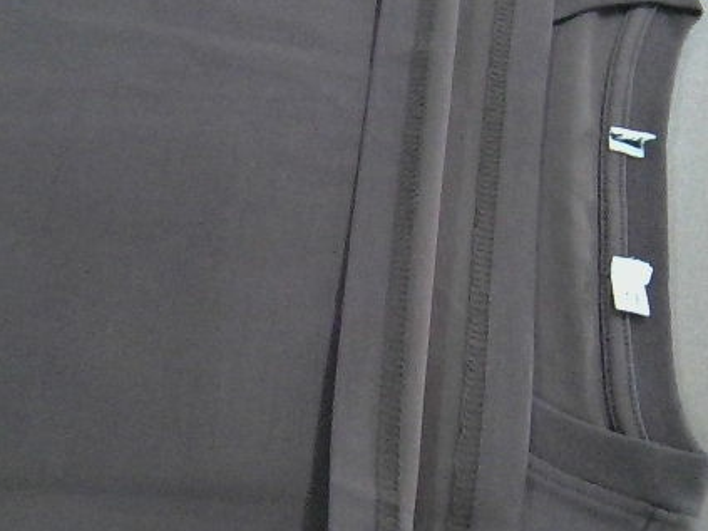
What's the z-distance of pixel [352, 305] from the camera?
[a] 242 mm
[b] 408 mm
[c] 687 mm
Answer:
a
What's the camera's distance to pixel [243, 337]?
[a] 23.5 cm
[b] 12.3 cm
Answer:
a
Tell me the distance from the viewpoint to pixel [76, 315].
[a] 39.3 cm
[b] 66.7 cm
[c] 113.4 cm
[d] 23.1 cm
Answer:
d
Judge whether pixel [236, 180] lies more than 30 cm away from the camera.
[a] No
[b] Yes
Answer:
a
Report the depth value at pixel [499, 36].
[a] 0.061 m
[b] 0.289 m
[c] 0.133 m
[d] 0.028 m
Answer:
b
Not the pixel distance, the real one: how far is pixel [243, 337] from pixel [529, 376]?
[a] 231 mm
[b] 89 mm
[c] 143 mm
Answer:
b
